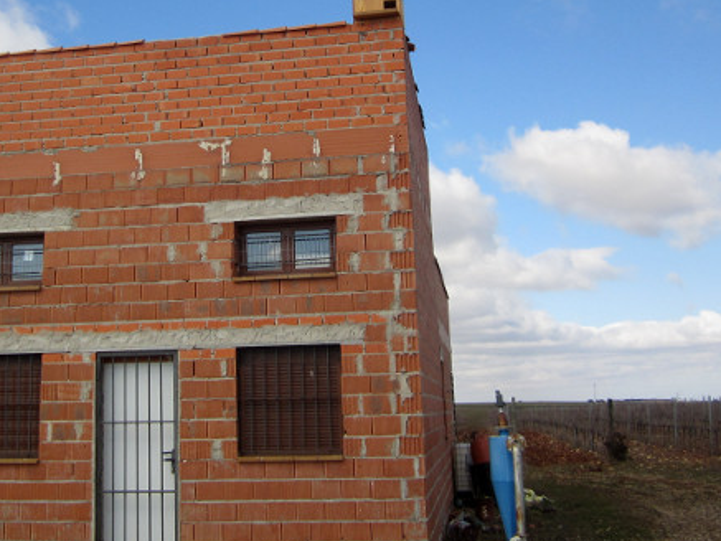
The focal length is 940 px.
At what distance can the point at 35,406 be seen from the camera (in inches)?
406

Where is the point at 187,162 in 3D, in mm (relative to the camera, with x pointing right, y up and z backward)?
(-1929, 1200, -10312)

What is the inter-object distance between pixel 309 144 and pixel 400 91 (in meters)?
1.16

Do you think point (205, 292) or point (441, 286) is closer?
point (205, 292)

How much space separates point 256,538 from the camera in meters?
9.83

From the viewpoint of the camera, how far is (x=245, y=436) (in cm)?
1005

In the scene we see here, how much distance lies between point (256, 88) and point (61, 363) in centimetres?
373

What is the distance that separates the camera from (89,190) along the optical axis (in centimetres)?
1037

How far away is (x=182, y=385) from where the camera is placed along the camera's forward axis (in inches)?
396

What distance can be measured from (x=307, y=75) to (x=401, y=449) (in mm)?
4124

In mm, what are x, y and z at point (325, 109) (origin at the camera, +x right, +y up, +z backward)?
(-382, 1774, -10301)

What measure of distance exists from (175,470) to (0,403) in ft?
7.05

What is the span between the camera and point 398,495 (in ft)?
32.0

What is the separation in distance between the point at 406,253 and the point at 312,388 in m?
1.73

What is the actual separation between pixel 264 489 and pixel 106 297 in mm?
2665

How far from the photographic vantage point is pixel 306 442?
10.0 meters

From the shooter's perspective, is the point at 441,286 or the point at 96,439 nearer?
the point at 96,439

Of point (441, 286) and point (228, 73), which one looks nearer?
point (228, 73)

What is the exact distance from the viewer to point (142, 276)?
1022 cm

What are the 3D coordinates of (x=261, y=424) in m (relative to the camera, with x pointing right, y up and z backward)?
(-1.06, -1.62, -10.06)

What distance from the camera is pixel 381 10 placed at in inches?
406
